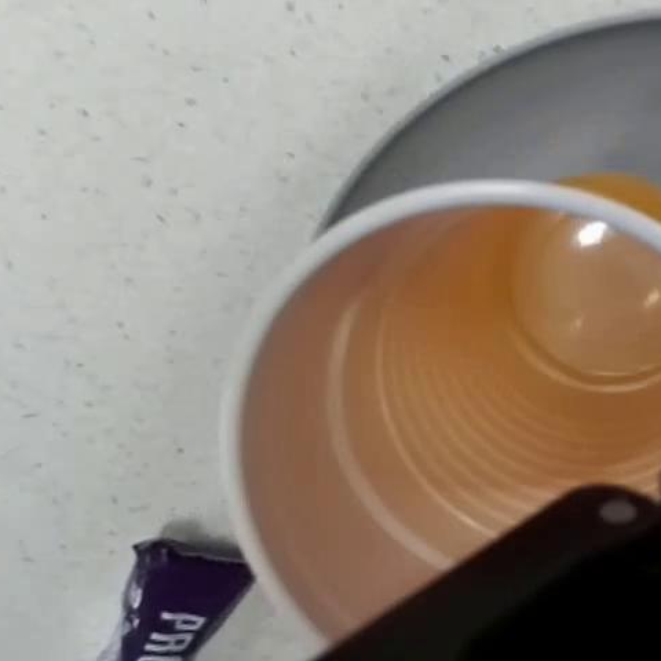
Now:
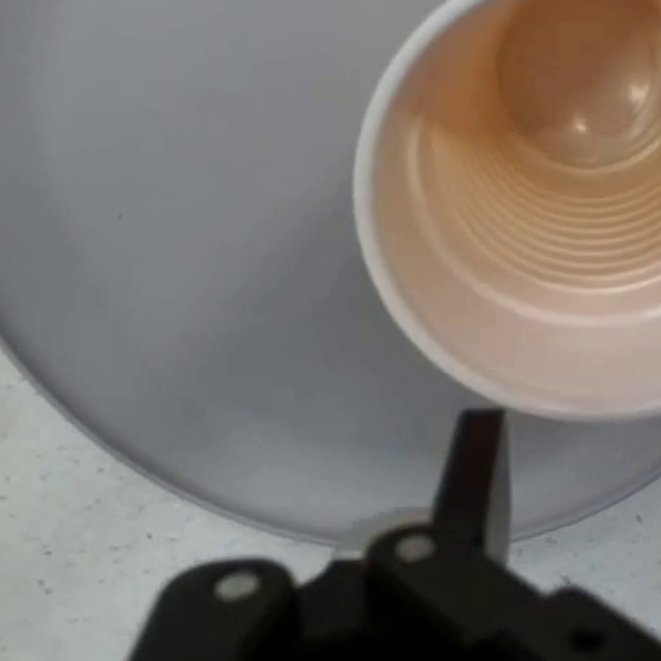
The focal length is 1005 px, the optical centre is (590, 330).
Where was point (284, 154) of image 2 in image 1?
hidden
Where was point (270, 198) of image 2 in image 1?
hidden
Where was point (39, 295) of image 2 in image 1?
hidden
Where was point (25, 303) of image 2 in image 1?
hidden
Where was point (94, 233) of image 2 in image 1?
hidden
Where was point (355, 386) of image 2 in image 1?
hidden
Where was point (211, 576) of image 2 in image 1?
on the gripper
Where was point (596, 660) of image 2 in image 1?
on the gripper
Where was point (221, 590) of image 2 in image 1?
on the gripper
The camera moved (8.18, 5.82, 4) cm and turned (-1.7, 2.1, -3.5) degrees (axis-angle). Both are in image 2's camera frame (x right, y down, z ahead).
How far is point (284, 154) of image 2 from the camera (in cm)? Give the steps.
Same point in image 1: hidden, so can't triangulate
Estimated depth ≈ 30.6 cm
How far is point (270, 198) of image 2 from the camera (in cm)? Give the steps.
Same point in image 1: hidden, so can't triangulate
Estimated depth ≈ 31.3 cm
